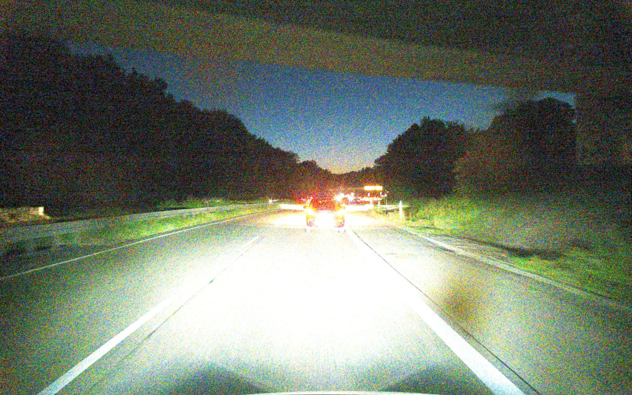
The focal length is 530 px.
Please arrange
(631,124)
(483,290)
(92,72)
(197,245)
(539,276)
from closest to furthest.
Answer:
(483,290) → (539,276) → (197,245) → (631,124) → (92,72)

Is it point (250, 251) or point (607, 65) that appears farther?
point (607, 65)

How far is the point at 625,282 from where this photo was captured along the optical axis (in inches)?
342

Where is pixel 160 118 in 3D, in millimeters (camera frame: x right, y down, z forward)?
(-21163, -9544, 69840)

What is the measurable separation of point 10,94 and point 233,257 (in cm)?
4992

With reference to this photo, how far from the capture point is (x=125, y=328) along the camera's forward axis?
20.1 ft

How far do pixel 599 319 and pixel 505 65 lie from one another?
12.1 metres

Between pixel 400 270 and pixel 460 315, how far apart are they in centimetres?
428

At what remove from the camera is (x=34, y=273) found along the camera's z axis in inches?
405

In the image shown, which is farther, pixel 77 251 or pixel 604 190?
pixel 604 190

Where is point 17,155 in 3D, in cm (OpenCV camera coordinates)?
(-3158, -386, 5536)

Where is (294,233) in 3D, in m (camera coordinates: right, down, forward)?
(-1.15, 1.57, 22.47)

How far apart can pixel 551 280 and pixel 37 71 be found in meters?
57.2

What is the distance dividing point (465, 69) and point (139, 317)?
1476 cm

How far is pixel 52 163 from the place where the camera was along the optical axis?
5988 centimetres

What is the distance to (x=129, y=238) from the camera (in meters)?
17.8

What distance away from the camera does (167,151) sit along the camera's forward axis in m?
71.2

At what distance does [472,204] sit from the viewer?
2890cm

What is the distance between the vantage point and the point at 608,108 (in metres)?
23.9

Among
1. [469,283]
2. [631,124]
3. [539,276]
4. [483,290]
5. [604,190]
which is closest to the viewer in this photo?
[483,290]

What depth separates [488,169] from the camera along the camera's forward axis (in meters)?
28.6

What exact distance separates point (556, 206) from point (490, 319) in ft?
56.4
